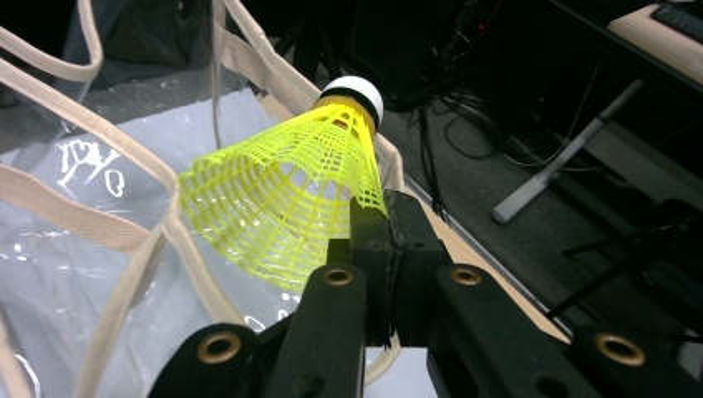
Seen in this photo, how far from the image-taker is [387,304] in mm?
79

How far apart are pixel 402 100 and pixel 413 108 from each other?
3.14 inches

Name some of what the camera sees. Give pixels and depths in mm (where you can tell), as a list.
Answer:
- shuttlecock (290, 203)
- bag (75, 274): 297 mm

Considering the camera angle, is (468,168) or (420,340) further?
(468,168)

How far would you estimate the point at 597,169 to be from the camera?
5.297 ft

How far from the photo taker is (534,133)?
175.1 cm

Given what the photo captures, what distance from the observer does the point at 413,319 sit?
8.0 cm

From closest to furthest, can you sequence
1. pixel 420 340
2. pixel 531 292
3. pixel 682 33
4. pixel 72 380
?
pixel 420 340 → pixel 72 380 → pixel 682 33 → pixel 531 292

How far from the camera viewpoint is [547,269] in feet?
4.19

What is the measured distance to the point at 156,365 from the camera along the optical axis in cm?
27.6

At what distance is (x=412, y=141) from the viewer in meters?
1.53

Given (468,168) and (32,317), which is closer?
(32,317)

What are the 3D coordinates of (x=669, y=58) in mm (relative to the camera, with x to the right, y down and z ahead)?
(643, -282, 724)

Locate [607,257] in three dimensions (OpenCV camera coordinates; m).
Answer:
(0.988, 0.229, 1.377)

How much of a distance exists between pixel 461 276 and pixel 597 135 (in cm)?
153.9

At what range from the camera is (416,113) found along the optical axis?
1.66 meters

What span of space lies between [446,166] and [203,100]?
3.880ft

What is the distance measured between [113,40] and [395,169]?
0.24 m
